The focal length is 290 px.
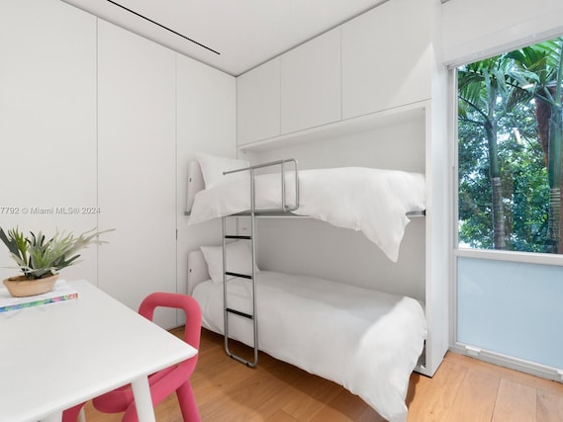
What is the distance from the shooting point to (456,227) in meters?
2.17

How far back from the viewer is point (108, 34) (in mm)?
2264

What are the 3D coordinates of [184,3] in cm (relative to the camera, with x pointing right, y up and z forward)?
(-68, 147, 208)

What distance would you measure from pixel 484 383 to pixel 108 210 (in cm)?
282

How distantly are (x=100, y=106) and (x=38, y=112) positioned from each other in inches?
15.0

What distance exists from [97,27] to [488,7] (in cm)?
276

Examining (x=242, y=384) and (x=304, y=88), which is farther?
(x=304, y=88)

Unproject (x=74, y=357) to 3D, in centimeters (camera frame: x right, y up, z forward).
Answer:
(-52, -37, 74)

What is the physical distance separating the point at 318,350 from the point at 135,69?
2504 mm

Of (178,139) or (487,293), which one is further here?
(178,139)

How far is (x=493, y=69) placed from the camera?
6.71 ft

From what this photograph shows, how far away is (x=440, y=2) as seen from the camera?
202 cm

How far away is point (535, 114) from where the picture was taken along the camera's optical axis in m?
1.87

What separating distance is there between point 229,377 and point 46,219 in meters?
1.60

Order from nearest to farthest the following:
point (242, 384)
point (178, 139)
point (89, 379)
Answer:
point (89, 379)
point (242, 384)
point (178, 139)

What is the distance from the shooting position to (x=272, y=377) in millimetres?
1867

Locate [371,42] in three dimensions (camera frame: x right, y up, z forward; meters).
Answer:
(0.66, 1.23, 2.09)

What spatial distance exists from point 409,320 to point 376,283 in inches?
28.5

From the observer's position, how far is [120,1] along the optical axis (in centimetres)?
205

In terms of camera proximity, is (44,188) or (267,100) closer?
(44,188)

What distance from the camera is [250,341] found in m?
1.96

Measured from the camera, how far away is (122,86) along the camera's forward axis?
2330mm

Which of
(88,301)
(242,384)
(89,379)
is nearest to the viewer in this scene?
(89,379)
